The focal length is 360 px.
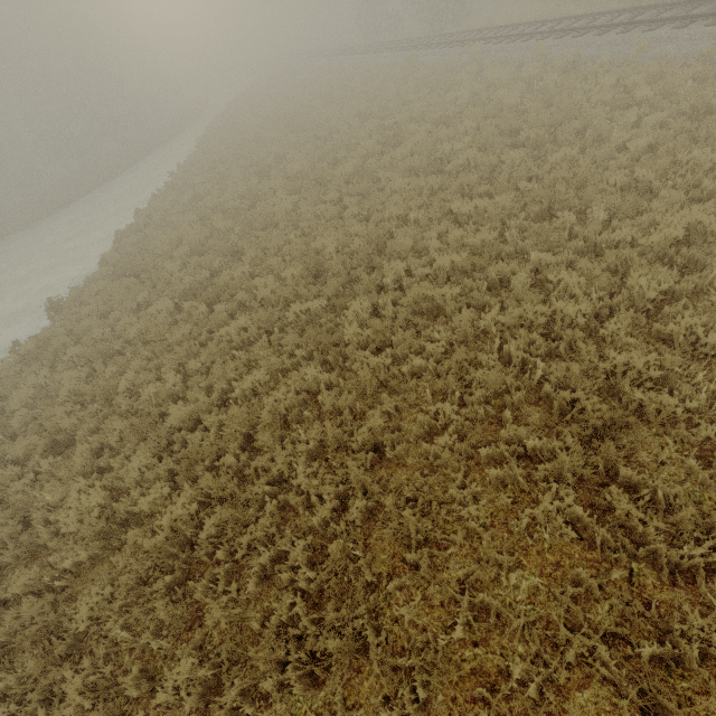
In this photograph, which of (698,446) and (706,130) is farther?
(706,130)

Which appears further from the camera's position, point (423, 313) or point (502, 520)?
point (423, 313)

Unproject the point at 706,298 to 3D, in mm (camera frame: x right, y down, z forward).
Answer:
(5445, -935, 5594)

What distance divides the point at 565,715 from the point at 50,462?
9536 millimetres

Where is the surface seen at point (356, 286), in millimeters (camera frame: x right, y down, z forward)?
(-39, -1636, 8242)

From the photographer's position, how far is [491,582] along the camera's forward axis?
4.09 m

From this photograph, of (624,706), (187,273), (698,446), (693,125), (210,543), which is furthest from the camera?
(187,273)

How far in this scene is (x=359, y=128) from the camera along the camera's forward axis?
16953 mm

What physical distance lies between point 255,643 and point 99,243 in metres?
24.2

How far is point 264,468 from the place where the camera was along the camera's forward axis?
228 inches

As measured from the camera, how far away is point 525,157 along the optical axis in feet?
31.6

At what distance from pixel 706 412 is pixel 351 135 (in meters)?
17.1

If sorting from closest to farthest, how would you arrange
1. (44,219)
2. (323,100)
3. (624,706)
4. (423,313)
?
(624,706) < (423,313) < (323,100) < (44,219)

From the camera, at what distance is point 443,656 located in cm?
380

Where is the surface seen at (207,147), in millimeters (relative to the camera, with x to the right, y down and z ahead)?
(-11486, -16098, 27328)

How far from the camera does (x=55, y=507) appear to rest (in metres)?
7.09

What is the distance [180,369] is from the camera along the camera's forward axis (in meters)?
8.64

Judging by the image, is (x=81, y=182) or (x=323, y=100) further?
(x=81, y=182)

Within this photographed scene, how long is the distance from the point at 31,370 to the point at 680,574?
15633 mm

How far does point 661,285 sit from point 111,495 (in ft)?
32.5

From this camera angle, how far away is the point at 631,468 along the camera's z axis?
4.39 meters
